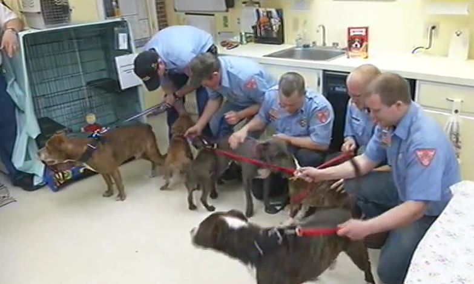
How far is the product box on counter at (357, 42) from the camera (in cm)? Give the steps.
Edge pixels: (357, 26), (357, 57)
True span ≈ 21.6 cm
Span in the image = 57 − 26 = 31 px
Focal length ≈ 460 px
Distance from the camera = focal length × true span / span in the image = 460 × 21.6 / 31 = 320.5 cm
